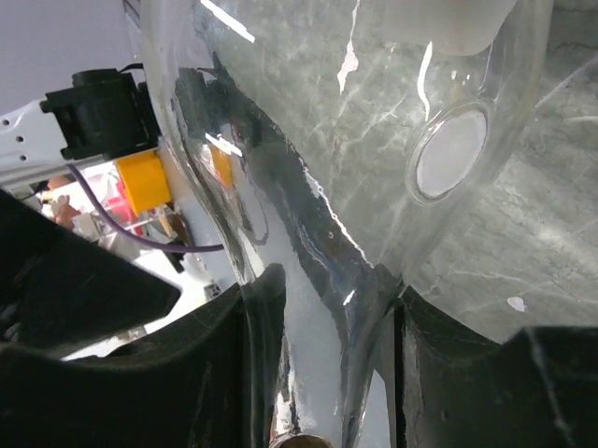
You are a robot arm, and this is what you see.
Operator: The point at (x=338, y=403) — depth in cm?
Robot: about 7.9 centimeters
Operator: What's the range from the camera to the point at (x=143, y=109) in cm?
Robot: about 45.3 centimeters
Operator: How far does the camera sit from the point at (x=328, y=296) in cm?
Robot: about 8.0 centimeters
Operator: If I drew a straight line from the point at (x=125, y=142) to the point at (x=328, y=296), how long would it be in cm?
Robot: about 41.4 centimeters
